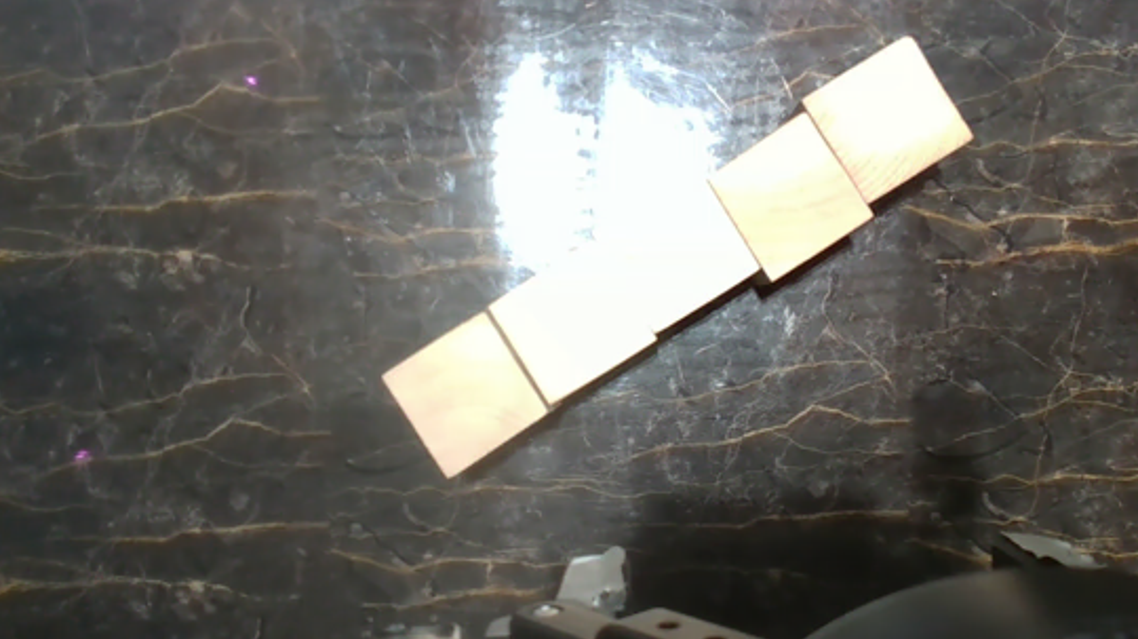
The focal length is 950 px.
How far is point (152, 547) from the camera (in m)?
0.428
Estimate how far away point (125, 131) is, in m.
0.423
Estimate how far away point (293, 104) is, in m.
0.423
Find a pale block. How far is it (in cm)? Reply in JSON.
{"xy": [787, 190], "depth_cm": 37.3}
